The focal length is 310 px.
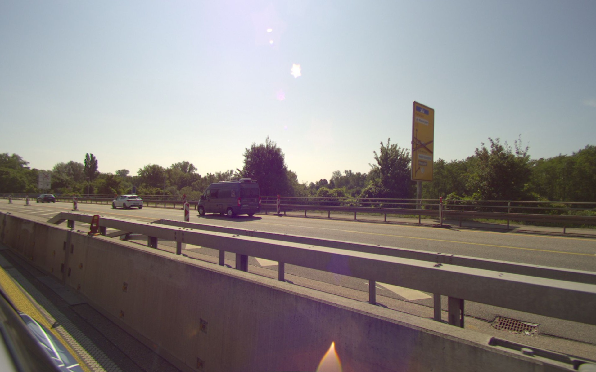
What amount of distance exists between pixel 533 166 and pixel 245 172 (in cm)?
2381

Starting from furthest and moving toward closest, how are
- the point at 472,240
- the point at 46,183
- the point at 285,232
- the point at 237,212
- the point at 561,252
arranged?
the point at 46,183 → the point at 237,212 → the point at 285,232 → the point at 472,240 → the point at 561,252

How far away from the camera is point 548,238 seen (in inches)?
463

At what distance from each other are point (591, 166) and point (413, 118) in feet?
244

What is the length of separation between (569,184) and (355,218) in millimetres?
76994

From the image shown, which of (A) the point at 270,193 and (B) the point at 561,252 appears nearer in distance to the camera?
(B) the point at 561,252

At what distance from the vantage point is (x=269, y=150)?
3172 cm

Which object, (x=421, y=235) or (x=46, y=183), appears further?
(x=46, y=183)

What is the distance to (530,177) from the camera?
18.2m

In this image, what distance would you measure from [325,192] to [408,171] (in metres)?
7.48

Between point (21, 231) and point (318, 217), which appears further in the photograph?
point (318, 217)

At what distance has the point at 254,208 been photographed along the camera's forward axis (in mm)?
19944

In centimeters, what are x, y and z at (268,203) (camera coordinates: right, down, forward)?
(-168, 121, 2098)

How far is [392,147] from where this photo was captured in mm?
26663

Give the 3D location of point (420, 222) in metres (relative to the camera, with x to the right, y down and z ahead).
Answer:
(6.98, 1.98, 16.98)

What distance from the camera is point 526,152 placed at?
18.4 metres

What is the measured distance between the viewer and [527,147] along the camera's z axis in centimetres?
1869

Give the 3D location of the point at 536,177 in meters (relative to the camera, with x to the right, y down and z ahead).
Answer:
(14.15, -0.42, 18.03)

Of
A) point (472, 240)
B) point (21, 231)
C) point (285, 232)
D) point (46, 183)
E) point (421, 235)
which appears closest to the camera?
point (21, 231)

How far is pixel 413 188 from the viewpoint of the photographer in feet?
81.9

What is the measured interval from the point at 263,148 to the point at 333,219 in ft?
45.2

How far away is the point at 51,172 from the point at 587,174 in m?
125

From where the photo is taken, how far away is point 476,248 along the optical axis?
999cm
